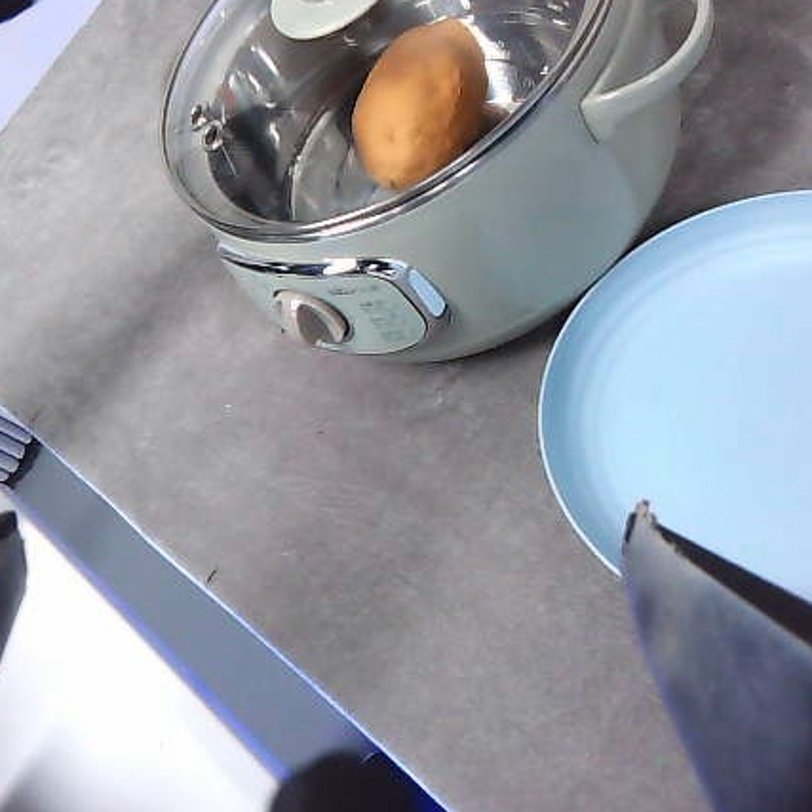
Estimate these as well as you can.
What's the left-right, up-down, front-back correction to get the jaws on the tan potato, in cm?
Right by 4.7 centimeters / up by 3.8 centimeters / forward by 33.2 centimeters.
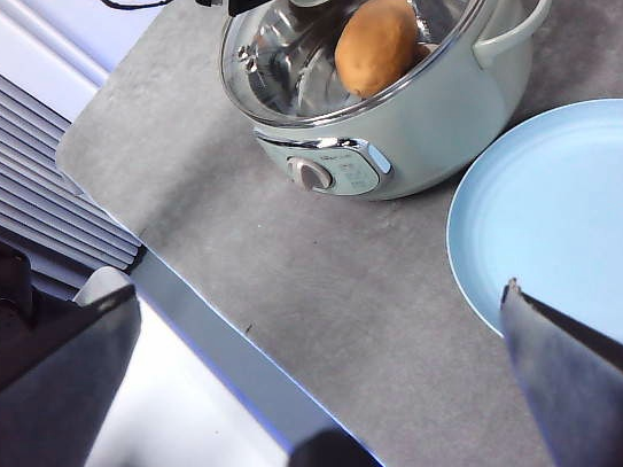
What's the left-right, up-down, front-back correction to get the jaws on the tan potato seen at x=375, y=48, in cm?
Right by 4.5 centimeters / up by 3.3 centimeters / forward by 33.1 centimeters.
